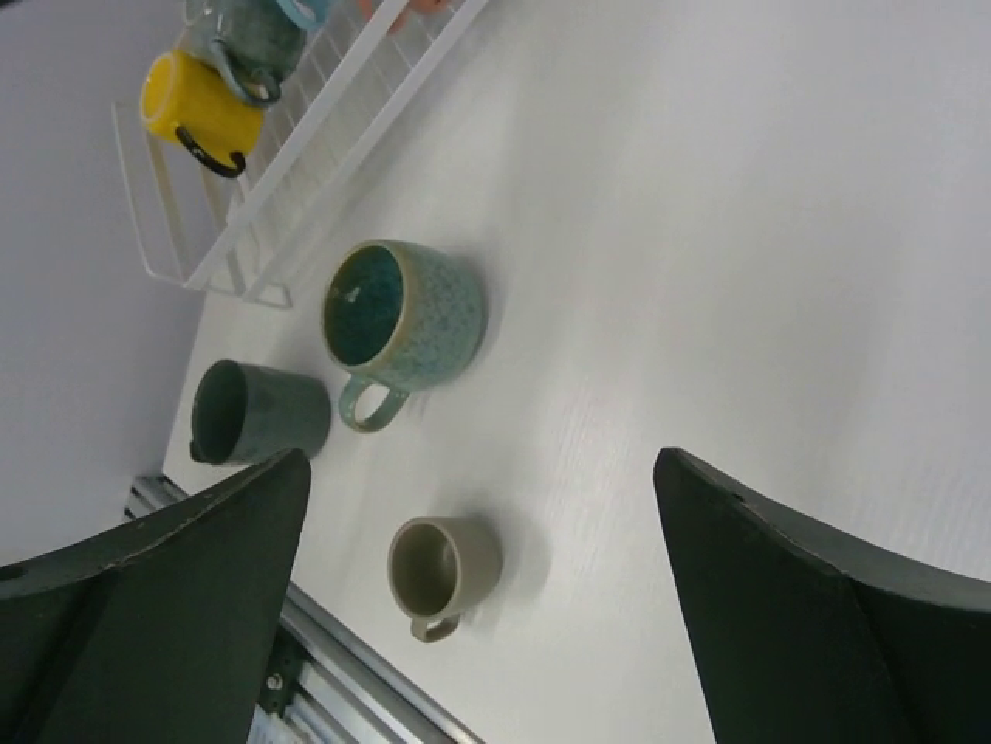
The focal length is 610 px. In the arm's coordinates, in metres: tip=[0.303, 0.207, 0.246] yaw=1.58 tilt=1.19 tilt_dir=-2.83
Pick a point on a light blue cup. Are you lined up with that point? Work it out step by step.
Light blue cup: at (404, 313)
Spot straight below the gripper: (736, 488)
Gap right in the picture ≈ -0.176 m
Gap up in the picture ≈ 0.112 m
Picture right, in the arm's axes = (cos(yaw), sin(yaw)) = (cos(1.58), sin(1.58)) = (-0.009, 1.000)
Picture up, in the arm's axes = (-sin(yaw), cos(yaw)) = (-1.000, -0.009)
Move = gap right × picture right + gap up × picture up = -0.176 × (-0.009, 1.000) + 0.112 × (-1.000, -0.009) = (-0.110, -0.177) m
New position = tip + move = (0.303, 0.207) + (-0.110, -0.177) = (0.193, 0.030) m
Distance to move = √((-0.110)² + (-0.177)²) = 0.208 m
Lined up (within 0.02 m)? 0.208 ≥ 0.02, so no
